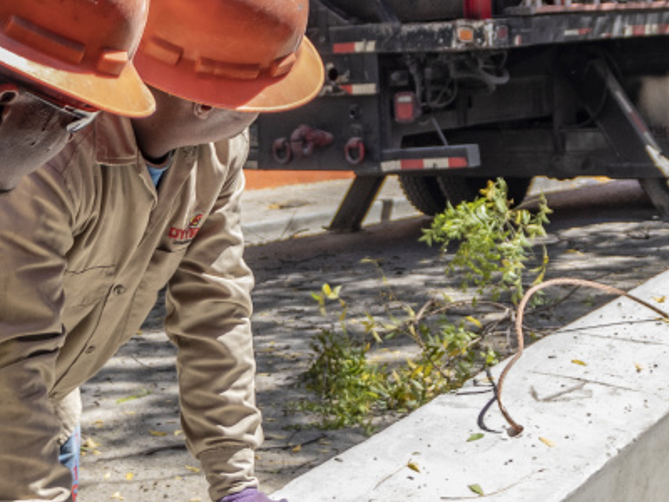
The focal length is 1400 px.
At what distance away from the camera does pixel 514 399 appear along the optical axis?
3.36 m

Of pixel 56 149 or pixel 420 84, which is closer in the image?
pixel 56 149

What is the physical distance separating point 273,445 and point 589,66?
15.1ft

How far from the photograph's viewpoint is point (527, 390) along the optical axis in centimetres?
343

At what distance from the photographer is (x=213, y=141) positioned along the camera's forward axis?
2.42 meters

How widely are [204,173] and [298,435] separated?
107 inches

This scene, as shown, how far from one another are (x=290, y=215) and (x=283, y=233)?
58 cm

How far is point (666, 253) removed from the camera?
800 cm

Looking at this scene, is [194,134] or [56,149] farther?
[194,134]

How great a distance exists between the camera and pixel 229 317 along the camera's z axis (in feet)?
8.46

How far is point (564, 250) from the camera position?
27.5ft

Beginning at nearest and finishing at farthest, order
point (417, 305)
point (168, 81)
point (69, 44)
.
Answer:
point (69, 44)
point (168, 81)
point (417, 305)

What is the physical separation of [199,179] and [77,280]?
29 centimetres

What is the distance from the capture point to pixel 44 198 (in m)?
2.11

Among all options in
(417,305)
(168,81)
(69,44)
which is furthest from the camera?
(417,305)

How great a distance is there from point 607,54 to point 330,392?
4.32 meters

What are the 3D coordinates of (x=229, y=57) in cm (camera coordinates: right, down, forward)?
(-18, -33, 236)

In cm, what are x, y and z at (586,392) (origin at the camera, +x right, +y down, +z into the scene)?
(58, 32, 336)

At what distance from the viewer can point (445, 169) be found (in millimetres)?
8089

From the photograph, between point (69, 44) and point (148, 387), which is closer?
point (69, 44)

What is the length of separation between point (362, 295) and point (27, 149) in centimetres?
572

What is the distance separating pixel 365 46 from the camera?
24.9 feet

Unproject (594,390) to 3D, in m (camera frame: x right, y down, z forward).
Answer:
(0.60, 0.32, 3.37)
